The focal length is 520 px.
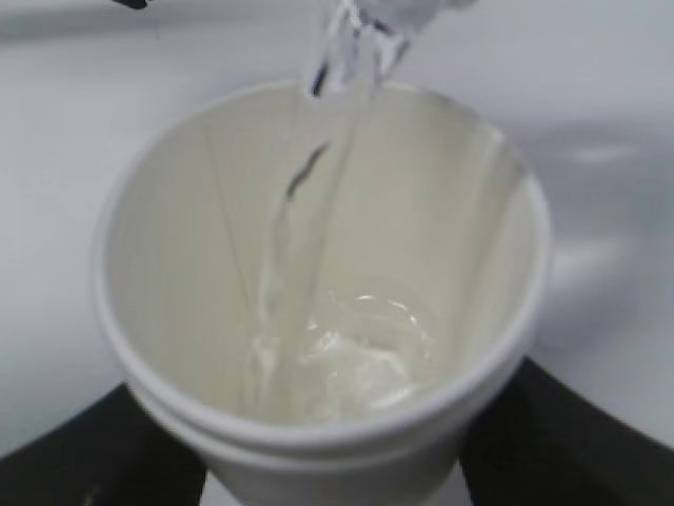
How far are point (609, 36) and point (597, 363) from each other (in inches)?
11.86

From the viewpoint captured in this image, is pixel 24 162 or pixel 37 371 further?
pixel 24 162

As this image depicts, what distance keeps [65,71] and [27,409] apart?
0.26 meters

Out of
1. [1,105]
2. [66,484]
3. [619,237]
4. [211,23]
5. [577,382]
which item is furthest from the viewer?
[211,23]

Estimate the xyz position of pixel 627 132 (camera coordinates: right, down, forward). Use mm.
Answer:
(165, -58, 298)

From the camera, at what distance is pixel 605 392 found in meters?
0.18

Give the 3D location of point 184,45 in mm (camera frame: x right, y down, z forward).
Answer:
(-115, -140, 387)

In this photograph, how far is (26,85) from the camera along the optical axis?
0.34 meters

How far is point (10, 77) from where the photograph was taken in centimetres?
35.0

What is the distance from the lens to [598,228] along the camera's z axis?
242 mm

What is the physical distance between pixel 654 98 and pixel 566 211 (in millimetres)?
137

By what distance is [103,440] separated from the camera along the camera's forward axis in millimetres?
73

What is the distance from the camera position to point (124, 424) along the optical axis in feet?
0.25

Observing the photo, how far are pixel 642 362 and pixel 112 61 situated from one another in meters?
0.36

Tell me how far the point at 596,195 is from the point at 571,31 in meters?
0.20

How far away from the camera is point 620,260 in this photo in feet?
0.74

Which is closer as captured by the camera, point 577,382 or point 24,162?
point 577,382

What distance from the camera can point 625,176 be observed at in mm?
270

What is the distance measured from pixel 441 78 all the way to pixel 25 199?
25.4 cm

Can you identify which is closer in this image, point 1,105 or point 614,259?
point 614,259

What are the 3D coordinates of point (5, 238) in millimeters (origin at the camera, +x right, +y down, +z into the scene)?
(-153, 2, 239)

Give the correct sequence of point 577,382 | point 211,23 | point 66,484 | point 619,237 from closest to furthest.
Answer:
point 66,484 → point 577,382 → point 619,237 → point 211,23

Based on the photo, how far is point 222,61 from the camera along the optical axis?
369 millimetres
